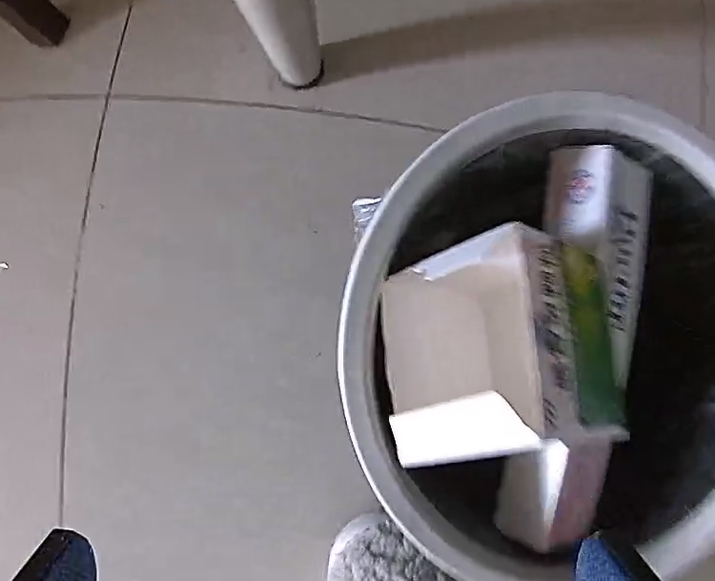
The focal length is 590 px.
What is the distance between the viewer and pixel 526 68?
52.4 centimetres

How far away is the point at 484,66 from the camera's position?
0.525m

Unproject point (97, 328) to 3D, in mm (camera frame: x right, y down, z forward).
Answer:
(-251, 32, 527)

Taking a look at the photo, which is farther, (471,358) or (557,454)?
(557,454)

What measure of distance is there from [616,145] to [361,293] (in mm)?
155

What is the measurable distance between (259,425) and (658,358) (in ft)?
1.146

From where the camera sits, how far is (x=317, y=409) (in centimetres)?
52.5

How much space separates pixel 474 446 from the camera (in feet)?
0.722

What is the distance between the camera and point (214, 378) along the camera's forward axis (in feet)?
1.726

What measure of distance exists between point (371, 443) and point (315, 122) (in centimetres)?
35.5

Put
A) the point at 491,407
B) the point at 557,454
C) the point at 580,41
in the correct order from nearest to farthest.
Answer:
the point at 491,407 < the point at 557,454 < the point at 580,41

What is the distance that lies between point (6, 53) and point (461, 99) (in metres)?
0.491

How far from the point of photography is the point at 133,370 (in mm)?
527

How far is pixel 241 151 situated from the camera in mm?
526

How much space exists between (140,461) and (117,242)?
8.43 inches

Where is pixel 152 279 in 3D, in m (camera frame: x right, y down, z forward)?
(-0.192, -0.014, 0.527)

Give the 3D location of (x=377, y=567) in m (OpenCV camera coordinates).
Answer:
(0.019, 0.244, 0.477)

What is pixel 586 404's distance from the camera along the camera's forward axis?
0.739 ft

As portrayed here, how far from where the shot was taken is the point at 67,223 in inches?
20.77

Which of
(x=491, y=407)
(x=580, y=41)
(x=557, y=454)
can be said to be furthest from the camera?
(x=580, y=41)

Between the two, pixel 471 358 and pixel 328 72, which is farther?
pixel 328 72

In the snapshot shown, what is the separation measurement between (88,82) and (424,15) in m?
0.340

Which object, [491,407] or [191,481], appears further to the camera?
[191,481]
